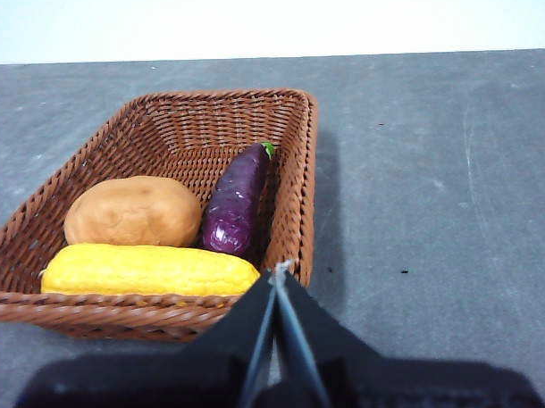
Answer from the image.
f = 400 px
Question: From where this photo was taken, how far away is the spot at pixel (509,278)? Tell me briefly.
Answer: 0.271 meters, roughly.

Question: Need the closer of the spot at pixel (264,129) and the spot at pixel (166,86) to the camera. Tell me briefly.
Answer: That would be the spot at pixel (264,129).

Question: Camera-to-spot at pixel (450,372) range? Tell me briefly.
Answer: I'd estimate 0.056 meters.

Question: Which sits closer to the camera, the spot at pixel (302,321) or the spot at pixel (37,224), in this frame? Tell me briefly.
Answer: Should be the spot at pixel (302,321).

